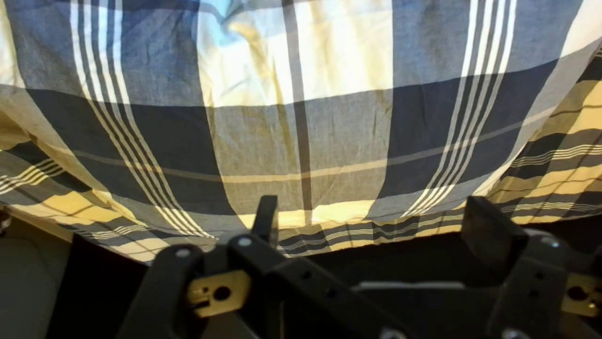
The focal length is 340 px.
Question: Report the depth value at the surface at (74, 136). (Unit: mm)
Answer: 323 mm

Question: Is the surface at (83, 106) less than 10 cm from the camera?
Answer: No

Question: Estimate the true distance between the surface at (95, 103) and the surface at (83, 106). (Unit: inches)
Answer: 0.6 in

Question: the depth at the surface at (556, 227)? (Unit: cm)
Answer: 123.3 cm

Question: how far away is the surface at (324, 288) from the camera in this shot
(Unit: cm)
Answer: 8.5 cm

